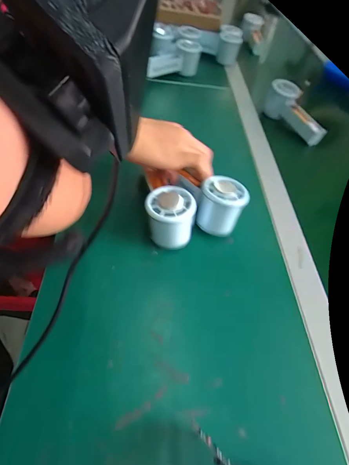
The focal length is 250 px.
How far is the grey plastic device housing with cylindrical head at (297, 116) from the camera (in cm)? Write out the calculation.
Edges: (267, 91), (326, 132)
Real size ≈ 14.4 cm
Size in pixels = √((326 − 267)² + (132 − 91)²) = 72 px
Distance from the camera = focal length × real size ÷ size in pixels = 250 × 14.4 ÷ 72 = 50.0 cm
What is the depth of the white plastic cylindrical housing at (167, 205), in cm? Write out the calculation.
Edges: (164, 175), (163, 248)
Real size ≈ 9.0 cm
Size in pixels = √((164 − 163)² + (248 − 175)²) = 73 px
Distance from the camera = focal length × real size ÷ size in pixels = 250 × 9.0 ÷ 73 = 30.8 cm
